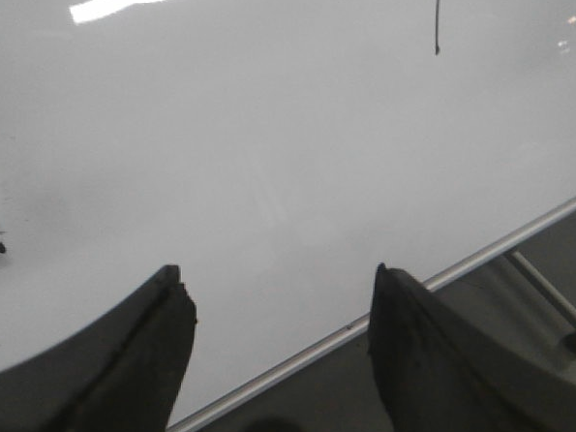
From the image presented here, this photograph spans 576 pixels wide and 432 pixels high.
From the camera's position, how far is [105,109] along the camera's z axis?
31.3 centimetres

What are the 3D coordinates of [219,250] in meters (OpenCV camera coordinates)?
(-0.053, 0.027, 0.371)

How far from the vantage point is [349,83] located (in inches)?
14.81

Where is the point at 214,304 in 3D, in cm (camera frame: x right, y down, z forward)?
(-5.8, 6.9, 37.9)

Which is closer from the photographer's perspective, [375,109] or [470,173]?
[375,109]

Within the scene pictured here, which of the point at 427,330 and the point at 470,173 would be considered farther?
the point at 470,173

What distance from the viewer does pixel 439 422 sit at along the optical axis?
76 millimetres

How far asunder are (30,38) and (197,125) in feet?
0.375

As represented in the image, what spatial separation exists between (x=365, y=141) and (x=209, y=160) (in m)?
0.131

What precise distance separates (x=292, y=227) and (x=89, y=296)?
15.8cm

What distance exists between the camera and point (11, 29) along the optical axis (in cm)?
27.7

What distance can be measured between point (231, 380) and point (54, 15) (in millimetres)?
296

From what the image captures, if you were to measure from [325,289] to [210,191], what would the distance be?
0.134 m

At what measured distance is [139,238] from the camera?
13.57 inches

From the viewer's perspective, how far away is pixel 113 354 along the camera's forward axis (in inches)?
2.81

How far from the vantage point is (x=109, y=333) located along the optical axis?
0.256 ft

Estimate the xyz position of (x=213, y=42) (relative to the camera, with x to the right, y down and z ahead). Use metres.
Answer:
(-0.052, -0.121, 0.327)

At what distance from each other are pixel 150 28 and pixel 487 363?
0.301 metres

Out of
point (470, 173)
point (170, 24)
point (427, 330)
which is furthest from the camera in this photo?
point (470, 173)

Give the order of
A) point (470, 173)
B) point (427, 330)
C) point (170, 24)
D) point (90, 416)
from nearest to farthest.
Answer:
point (90, 416) < point (427, 330) < point (170, 24) < point (470, 173)

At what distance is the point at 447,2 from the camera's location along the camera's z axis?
39.3 centimetres

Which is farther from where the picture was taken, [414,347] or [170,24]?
[170,24]

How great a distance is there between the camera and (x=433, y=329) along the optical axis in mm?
84
